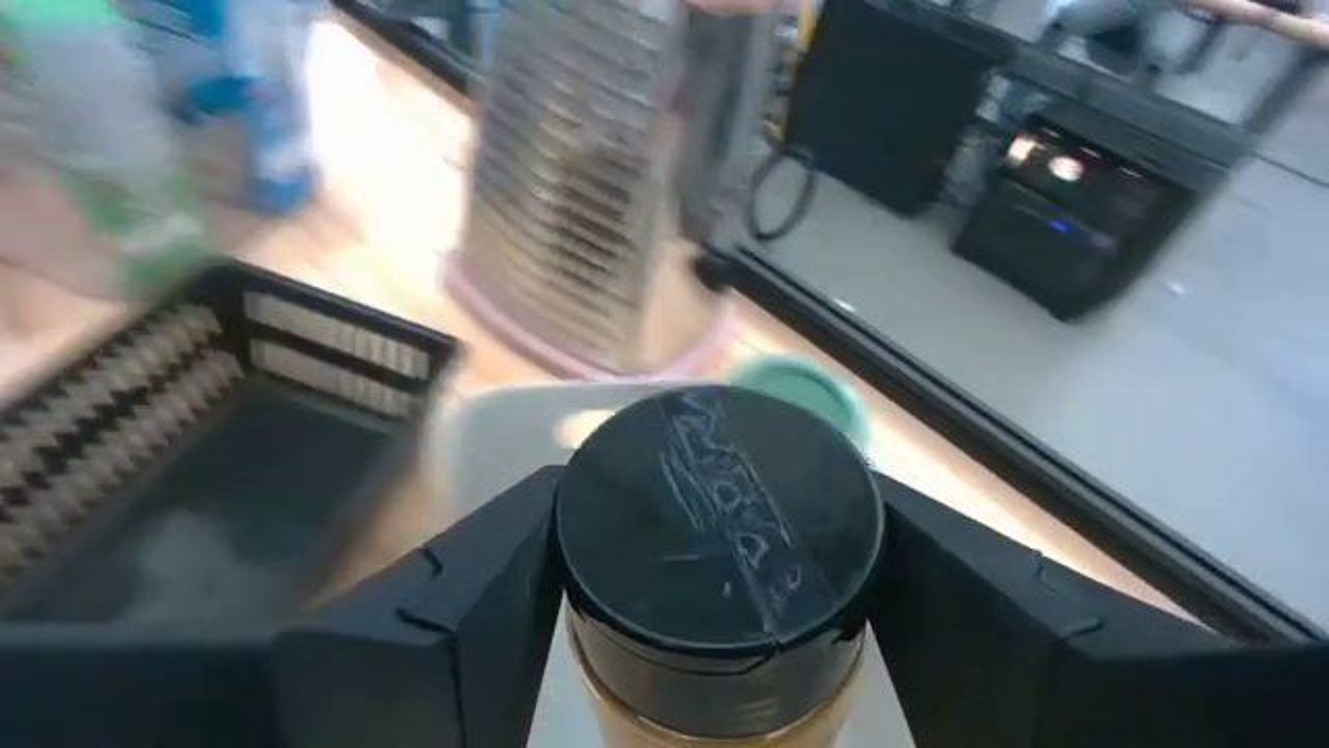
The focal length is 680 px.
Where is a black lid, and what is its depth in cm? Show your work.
Pixel: (721, 516)
Endpoints: (556, 527), (863, 594)
Size in the image = √((863 − 556)² + (594 − 527)²) = 314 px
True size ≈ 3.8 cm
Depth = focal length × true size ÷ size in the image = 680 × 3.8 ÷ 314 = 8.2 cm
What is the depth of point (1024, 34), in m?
2.145
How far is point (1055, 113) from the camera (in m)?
1.967
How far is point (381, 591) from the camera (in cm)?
6.5
